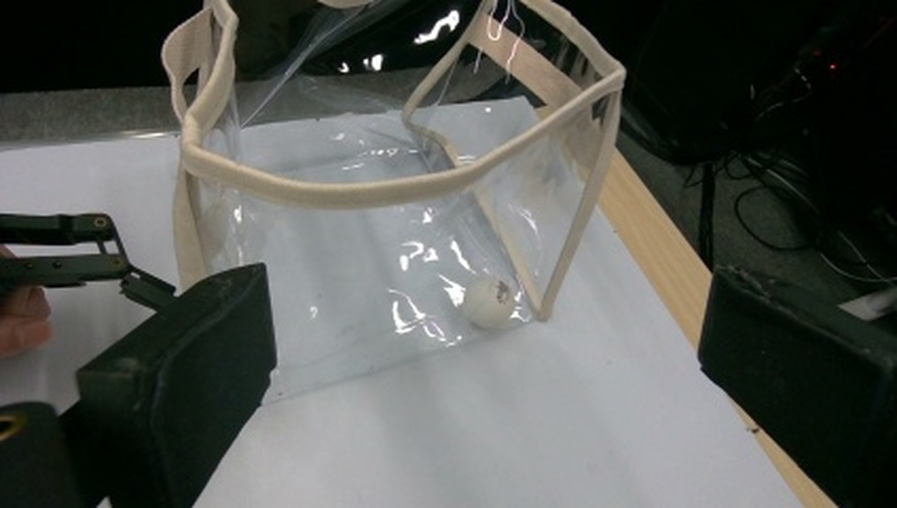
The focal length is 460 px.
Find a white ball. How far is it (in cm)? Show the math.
Pixel: (487, 305)
Opposite edges: (464, 296), (513, 308)
Span in pixels = sqrt((513 - 464)**2 + (308 - 296)**2) = 50 px
Actual span ~ 3.9 cm
Depth = focal length * actual span / span in pixels = 460 * 3.9 / 50 = 35.9 cm
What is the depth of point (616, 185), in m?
0.524
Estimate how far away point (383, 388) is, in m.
0.326
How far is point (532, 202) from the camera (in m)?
0.457
